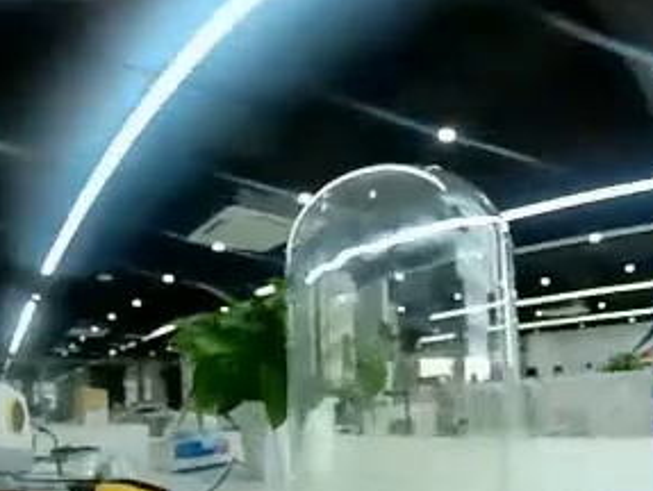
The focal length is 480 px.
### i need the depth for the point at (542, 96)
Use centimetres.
293 cm

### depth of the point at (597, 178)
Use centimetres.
362 cm

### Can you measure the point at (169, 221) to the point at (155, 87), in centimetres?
211 cm

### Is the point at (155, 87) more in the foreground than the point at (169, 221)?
Yep

